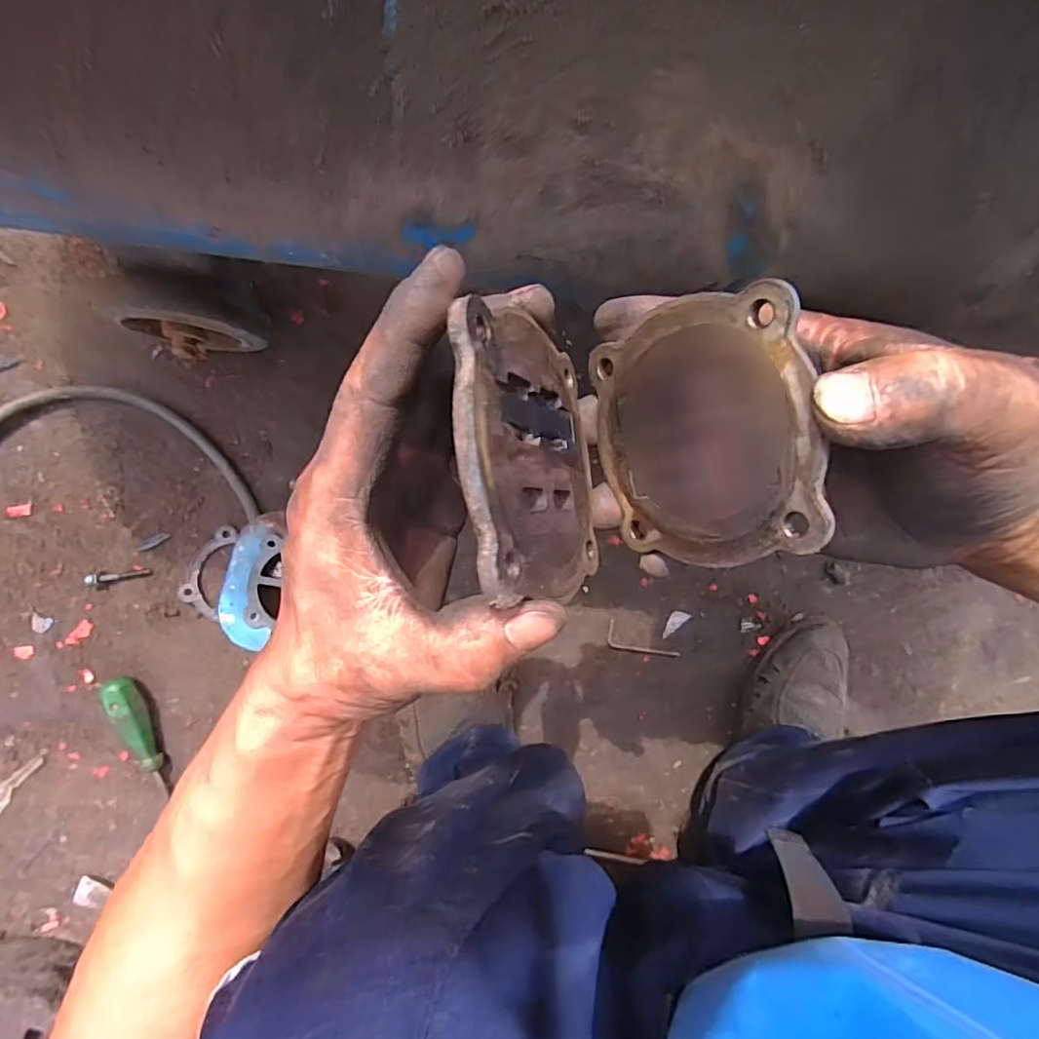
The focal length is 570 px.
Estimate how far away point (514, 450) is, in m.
0.172
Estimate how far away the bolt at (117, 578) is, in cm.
51.4
